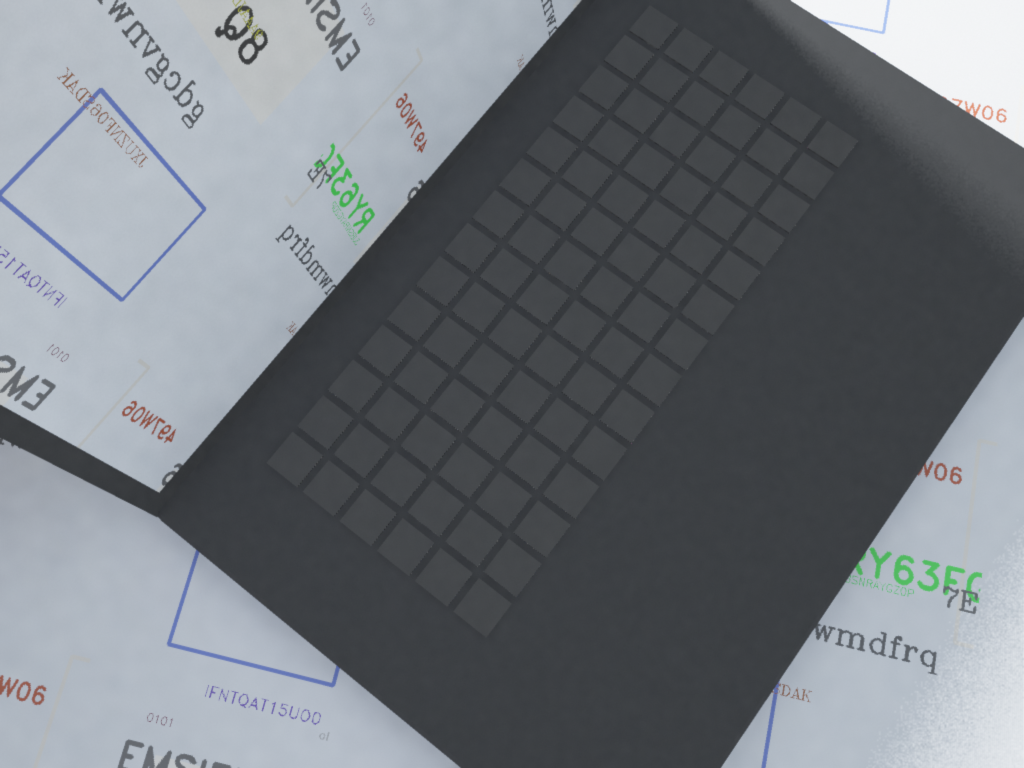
How far away from the viewer does the laptop at (502, 331) sit, in cm? Around 41.0 cm.
Estimate how far from the lens the surface at (383, 711) is. Measure in cm. Around 38.6 cm.
Please report the distance between the lens and the surface at (954, 301). Measure in cm. Around 41.4 cm.
